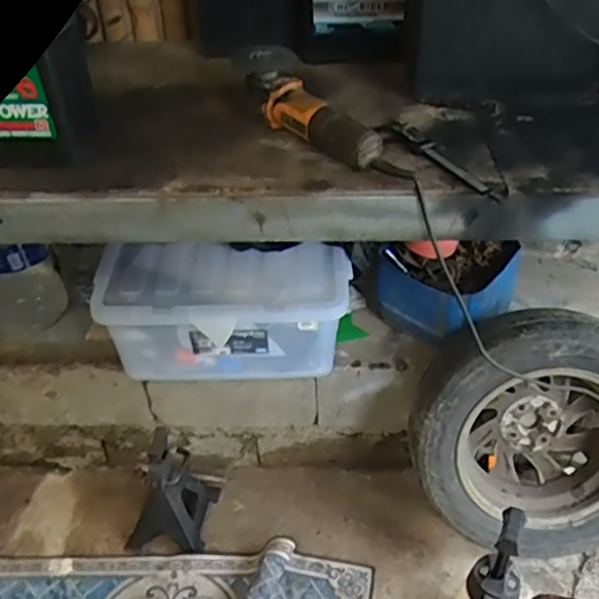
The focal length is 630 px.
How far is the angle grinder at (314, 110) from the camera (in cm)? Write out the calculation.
Opposite edges: (240, 49), (364, 169)
Real size ≈ 25.1 cm
Size in pixels = √((364 - 240)² + (169 - 49)²) = 173 px
Distance = focal length · real size / size in pixels = 630 · 25.1 / 173 = 91.4 cm
